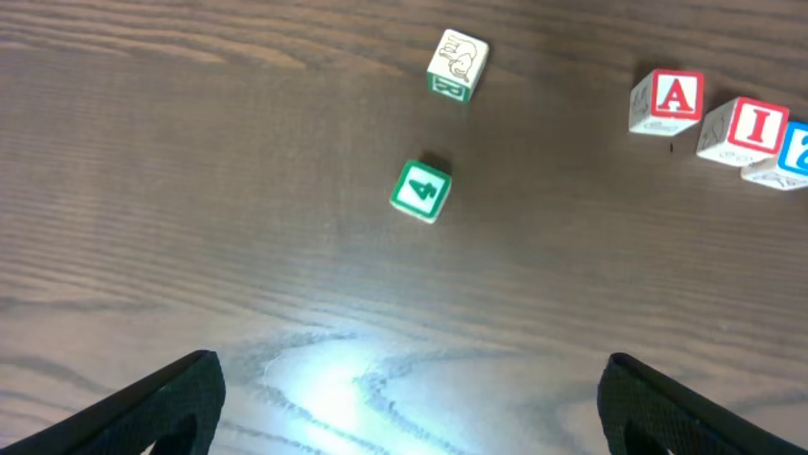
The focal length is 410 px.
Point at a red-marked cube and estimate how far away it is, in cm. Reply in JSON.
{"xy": [745, 127], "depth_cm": 23.8}
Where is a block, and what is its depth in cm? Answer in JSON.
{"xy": [665, 106], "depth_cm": 24.3}
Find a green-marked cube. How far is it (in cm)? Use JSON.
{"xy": [424, 183], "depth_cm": 25.1}
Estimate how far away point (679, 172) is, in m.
0.27
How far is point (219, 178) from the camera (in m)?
0.29
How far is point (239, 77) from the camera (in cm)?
29.8
